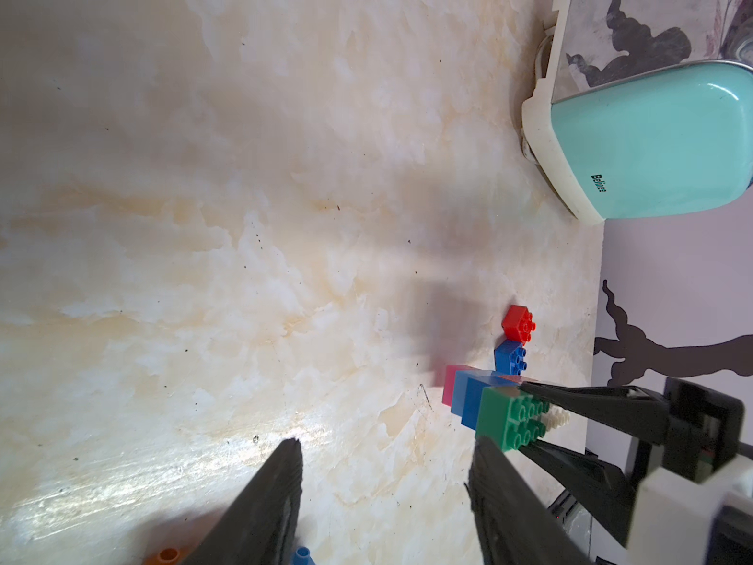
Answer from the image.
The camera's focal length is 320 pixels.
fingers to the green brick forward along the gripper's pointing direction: 8.0 cm.
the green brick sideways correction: Right: 7.8 cm.
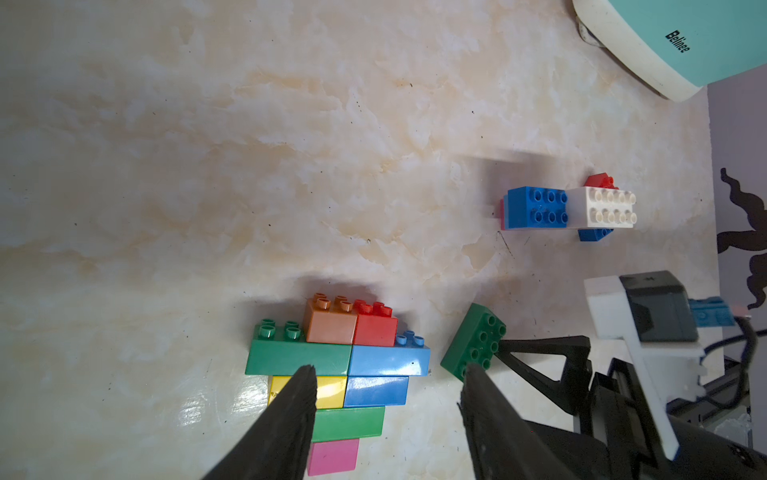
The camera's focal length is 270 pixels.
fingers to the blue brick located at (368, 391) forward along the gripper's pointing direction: 5.5 cm.
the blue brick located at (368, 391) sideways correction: Left: 1.2 cm.
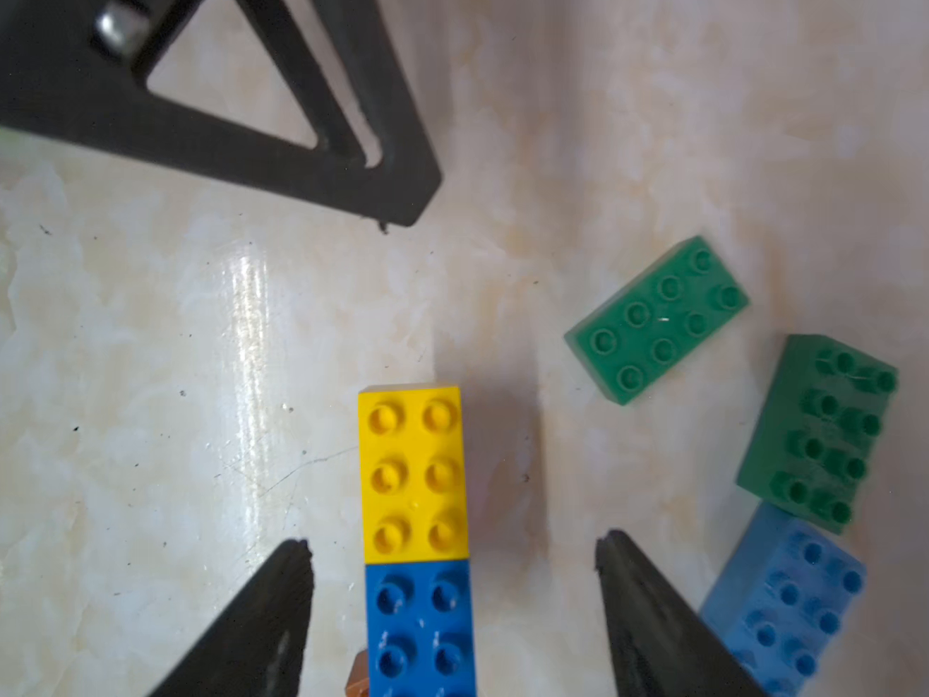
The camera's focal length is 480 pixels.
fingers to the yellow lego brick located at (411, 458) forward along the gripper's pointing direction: 4.5 cm.
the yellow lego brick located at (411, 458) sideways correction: Left: 1.4 cm.
